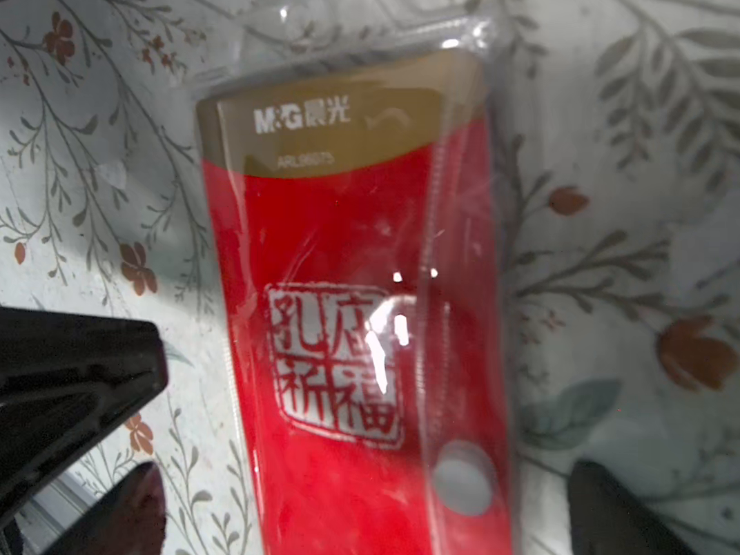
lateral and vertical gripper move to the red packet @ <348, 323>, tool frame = left 4 mm, then up 22 mm
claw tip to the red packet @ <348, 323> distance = 31 mm
